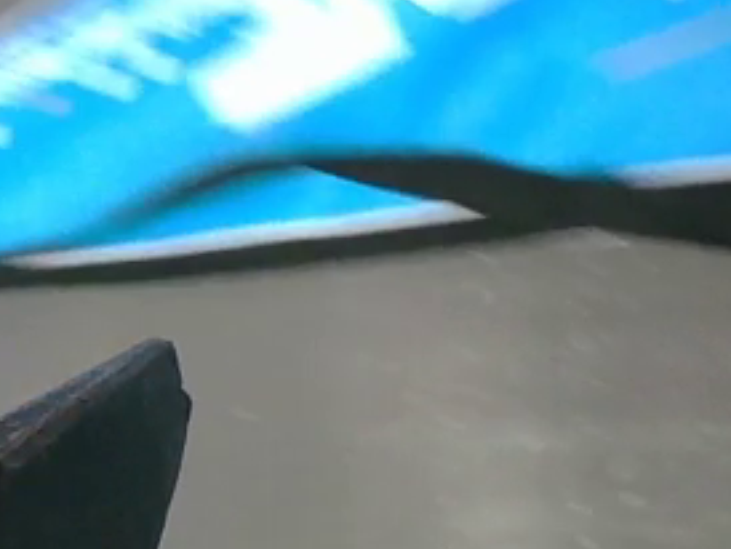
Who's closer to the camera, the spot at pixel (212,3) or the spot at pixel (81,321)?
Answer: The spot at pixel (212,3), by the look of it.
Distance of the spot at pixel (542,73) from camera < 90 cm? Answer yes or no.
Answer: Yes.
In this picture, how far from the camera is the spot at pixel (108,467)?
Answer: The camera is 12.7 cm from the spot at pixel (108,467).
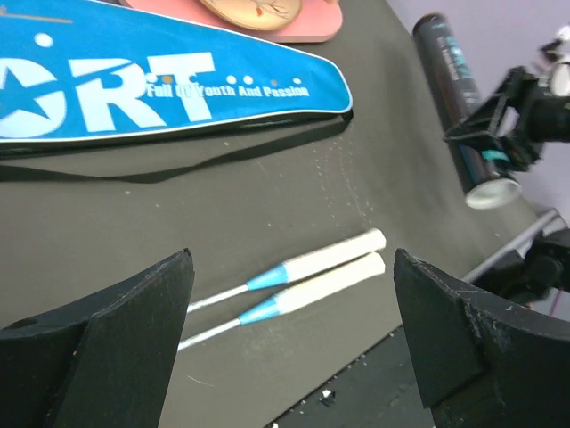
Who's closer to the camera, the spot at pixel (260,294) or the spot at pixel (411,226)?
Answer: The spot at pixel (260,294), by the look of it.
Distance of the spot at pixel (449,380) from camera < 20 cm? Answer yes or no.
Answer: Yes.
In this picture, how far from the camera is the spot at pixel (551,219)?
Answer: The camera is 71.1 cm from the spot at pixel (551,219).
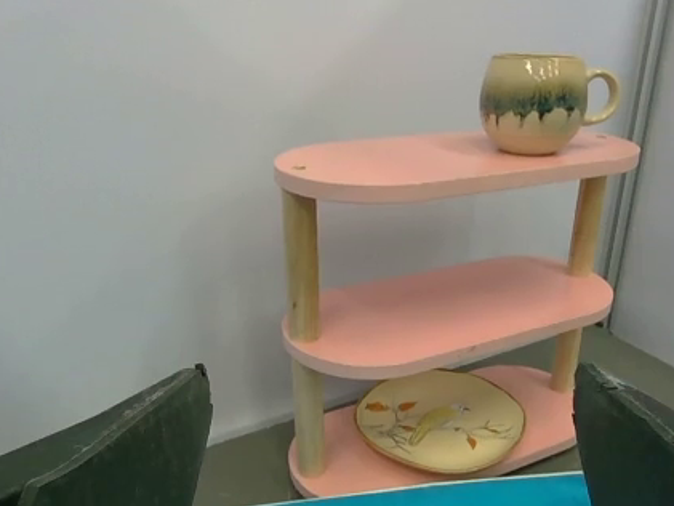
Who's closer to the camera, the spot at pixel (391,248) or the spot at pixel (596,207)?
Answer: The spot at pixel (596,207), by the look of it.
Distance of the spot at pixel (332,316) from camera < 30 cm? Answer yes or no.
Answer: No.
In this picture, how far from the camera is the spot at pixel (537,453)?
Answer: The camera is 69.1 cm from the spot at pixel (537,453).
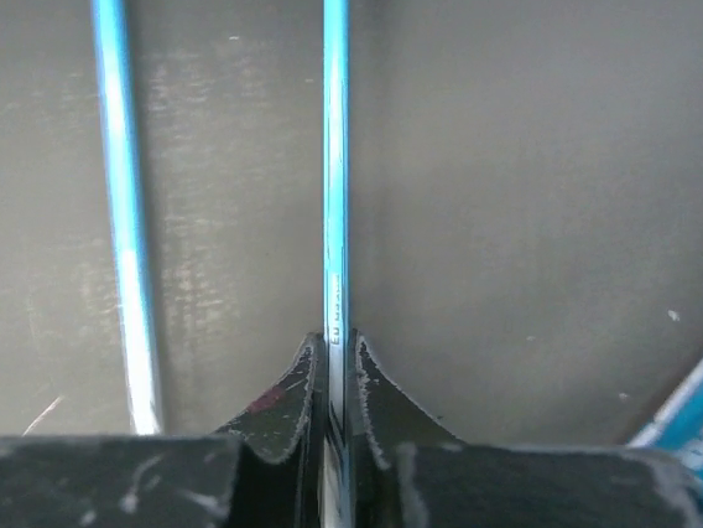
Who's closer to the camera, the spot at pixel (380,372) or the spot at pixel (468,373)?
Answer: The spot at pixel (380,372), by the look of it.
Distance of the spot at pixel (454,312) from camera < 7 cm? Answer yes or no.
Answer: No.
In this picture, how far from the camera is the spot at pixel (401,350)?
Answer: The camera is 15.6 cm from the spot at pixel (401,350).
